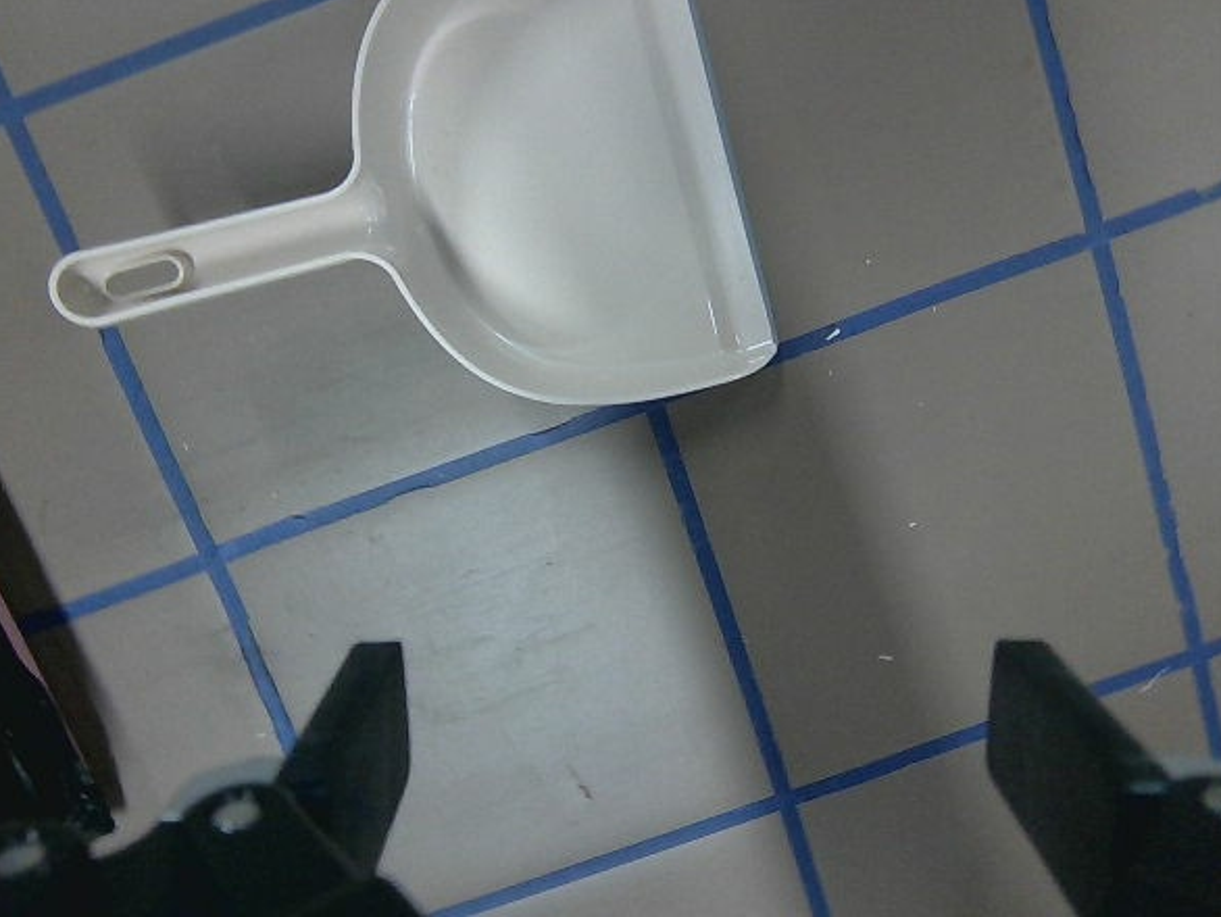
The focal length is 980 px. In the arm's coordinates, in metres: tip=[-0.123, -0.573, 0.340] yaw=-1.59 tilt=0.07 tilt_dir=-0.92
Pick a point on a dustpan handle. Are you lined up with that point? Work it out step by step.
Dustpan handle: at (115, 282)
Going straight down, the gripper lands at: (632, 396)
Offset right in the image: about -0.210 m
Offset up in the image: about 0.058 m
Image right, in the arm's axes = (cos(yaw), sin(yaw)) = (cos(-1.59), sin(-1.59)) = (-0.019, -1.000)
Image up, in the arm's axes = (-sin(yaw), cos(yaw)) = (1.000, -0.019)
Move = offset right * image right + offset up * image up = -0.210 * (-0.019, -1.000) + 0.058 * (1.000, -0.019) = (0.062, 0.209) m
Target = tip + move = (-0.123, -0.573) + (0.062, 0.209) = (-0.061, -0.364) m
Length of the move = sqrt(0.062^2 + 0.209^2) = 0.218 m
Lined up (within 0.02 m)? 0.218 >= 0.02, so no
